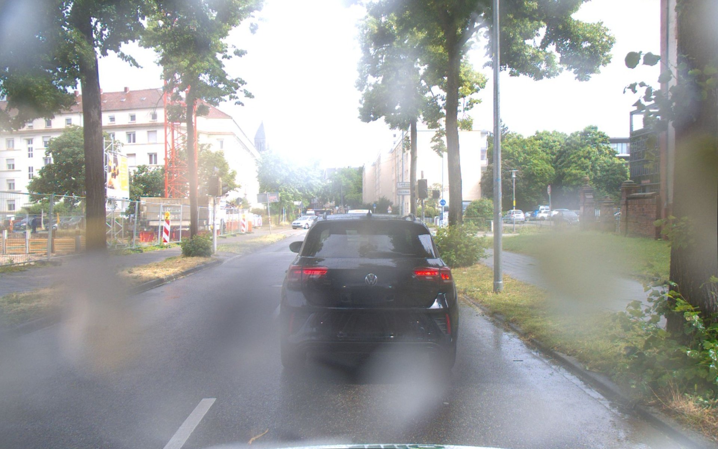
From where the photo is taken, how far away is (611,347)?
20.8ft

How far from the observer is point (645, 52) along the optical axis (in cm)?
498

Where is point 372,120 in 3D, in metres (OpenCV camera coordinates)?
(0.41, -4.97, 31.50)

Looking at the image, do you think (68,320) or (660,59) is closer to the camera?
(660,59)

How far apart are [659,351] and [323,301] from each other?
2830 millimetres

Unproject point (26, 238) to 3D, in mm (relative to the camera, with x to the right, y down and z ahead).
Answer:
(-33863, 1641, 60459)

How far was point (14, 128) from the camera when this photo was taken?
11.3 meters

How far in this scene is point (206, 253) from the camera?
841 inches

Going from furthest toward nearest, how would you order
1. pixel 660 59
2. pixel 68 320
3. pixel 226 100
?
1. pixel 226 100
2. pixel 68 320
3. pixel 660 59

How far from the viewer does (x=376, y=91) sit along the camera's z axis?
30538 mm

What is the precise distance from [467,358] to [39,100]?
30.3 ft

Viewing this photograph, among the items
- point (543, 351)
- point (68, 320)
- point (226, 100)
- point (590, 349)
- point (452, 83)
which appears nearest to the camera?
point (590, 349)

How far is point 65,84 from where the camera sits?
11051mm

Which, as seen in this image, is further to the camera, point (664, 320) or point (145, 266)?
point (145, 266)

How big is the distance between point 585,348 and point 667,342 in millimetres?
1518

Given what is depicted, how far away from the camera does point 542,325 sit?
313 inches

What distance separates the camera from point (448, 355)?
551 cm

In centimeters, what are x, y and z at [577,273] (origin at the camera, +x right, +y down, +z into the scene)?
(526, 124, 1496)

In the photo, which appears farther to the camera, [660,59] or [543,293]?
[543,293]

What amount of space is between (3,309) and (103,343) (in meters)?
3.51

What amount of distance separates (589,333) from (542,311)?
6.71 feet

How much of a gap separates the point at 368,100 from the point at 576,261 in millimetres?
15574

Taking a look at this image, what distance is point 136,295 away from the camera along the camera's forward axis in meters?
12.7
